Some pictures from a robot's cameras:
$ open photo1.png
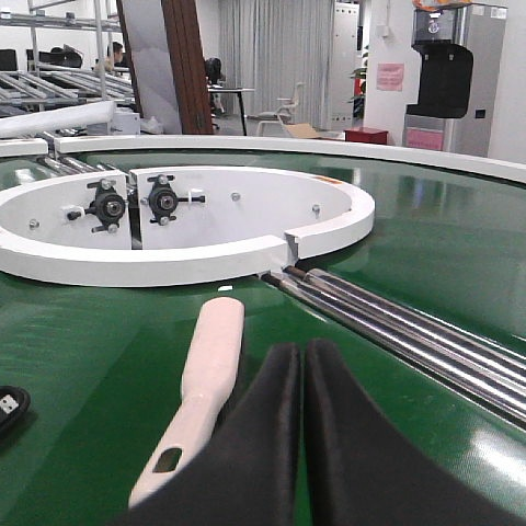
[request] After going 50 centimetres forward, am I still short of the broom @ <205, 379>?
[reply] no
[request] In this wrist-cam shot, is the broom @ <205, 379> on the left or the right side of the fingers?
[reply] left
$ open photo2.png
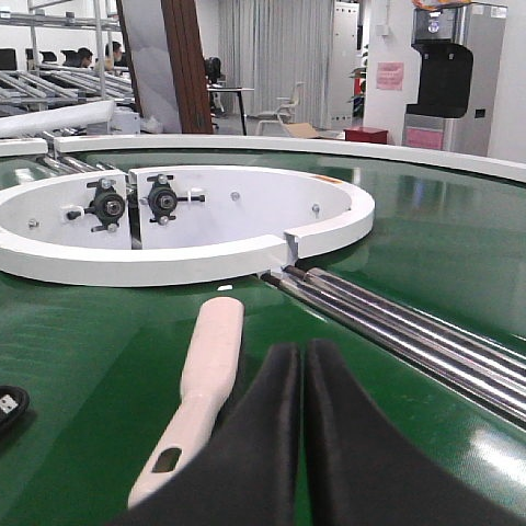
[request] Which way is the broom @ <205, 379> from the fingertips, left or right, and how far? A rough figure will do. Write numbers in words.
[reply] six centimetres left
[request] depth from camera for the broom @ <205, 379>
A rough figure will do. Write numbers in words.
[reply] thirty-five centimetres
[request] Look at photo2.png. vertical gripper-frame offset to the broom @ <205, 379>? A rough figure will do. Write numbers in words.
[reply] fourteen centimetres down
